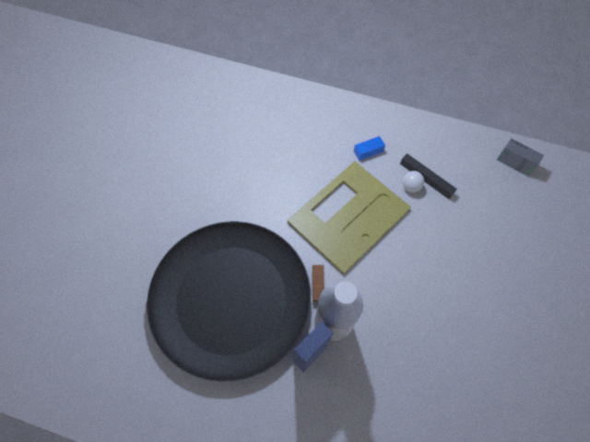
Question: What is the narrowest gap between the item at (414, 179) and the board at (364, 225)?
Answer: 0.02 m

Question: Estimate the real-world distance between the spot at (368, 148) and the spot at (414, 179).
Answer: 0.11 m

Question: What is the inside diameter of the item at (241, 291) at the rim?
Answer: 0.27 m

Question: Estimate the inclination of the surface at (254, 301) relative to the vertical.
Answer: 90°

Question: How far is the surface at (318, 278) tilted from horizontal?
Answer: 0°

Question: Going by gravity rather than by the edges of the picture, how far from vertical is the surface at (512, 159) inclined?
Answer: 0°

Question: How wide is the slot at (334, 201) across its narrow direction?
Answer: 0.04 m

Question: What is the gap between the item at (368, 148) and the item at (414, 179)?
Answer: 0.07 m

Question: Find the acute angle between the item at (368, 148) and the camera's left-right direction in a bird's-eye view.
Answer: 24°

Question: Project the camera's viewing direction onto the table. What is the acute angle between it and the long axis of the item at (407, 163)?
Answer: 49°

